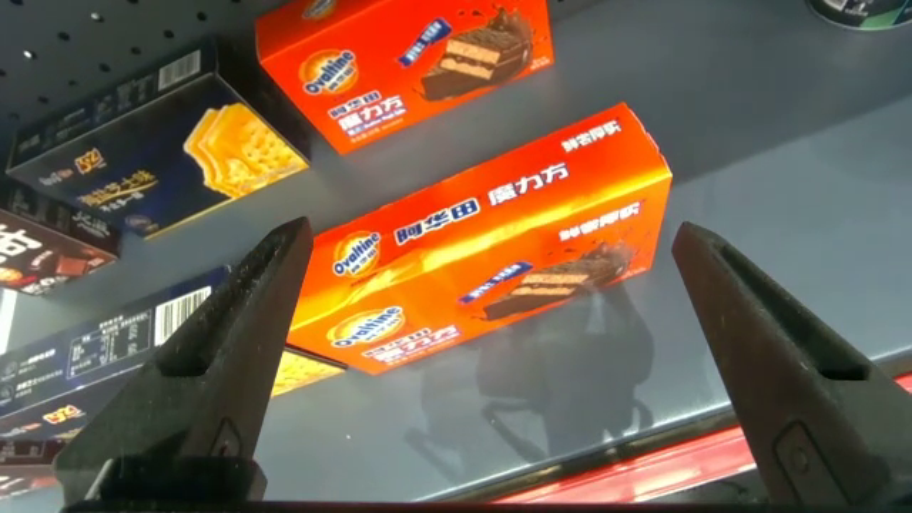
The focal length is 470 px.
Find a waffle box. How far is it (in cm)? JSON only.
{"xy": [160, 150], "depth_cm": 31.4}
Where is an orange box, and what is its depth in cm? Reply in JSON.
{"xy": [375, 63], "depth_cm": 30.2}
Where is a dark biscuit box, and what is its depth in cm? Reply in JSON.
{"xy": [59, 242], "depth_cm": 35.4}
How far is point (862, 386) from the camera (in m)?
0.08
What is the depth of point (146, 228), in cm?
38.0
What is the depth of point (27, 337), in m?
0.39
